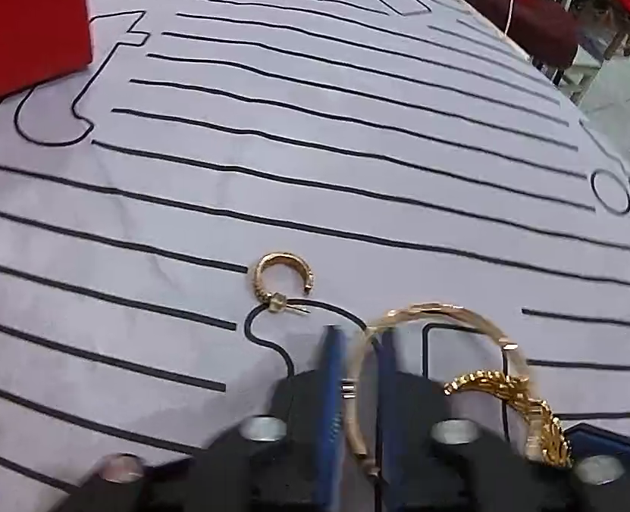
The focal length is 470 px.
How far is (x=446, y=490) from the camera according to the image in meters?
0.07

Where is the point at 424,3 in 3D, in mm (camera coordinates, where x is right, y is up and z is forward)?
(64, 152, 245)

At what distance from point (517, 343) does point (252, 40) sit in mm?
168

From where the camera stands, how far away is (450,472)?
7.4 cm

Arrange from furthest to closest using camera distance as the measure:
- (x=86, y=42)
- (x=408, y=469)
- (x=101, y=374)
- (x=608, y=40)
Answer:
(x=608, y=40) > (x=86, y=42) > (x=101, y=374) > (x=408, y=469)

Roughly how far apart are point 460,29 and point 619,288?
17.0cm

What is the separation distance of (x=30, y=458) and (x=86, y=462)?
17mm

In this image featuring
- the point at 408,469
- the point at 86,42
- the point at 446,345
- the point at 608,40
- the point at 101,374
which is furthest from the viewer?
the point at 608,40

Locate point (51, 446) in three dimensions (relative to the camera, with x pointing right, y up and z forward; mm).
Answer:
(-70, -51, 101)

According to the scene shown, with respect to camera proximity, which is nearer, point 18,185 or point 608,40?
point 18,185

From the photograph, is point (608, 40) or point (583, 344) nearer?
point (583, 344)

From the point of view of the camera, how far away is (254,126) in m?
0.17

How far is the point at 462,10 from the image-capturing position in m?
0.25

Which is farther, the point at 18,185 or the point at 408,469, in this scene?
the point at 18,185

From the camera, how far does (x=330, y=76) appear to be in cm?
19.1

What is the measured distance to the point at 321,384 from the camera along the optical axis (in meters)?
0.10

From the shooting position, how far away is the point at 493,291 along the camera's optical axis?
0.15m

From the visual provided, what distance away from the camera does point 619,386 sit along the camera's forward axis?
0.436 ft

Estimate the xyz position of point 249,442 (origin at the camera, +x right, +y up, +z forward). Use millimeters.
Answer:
(-13, -34, 80)

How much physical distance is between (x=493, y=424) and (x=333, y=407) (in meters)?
0.06

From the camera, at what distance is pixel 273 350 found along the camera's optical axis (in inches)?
4.96

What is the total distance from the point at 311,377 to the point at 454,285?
0.213 feet

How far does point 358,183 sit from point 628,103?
2.31 m
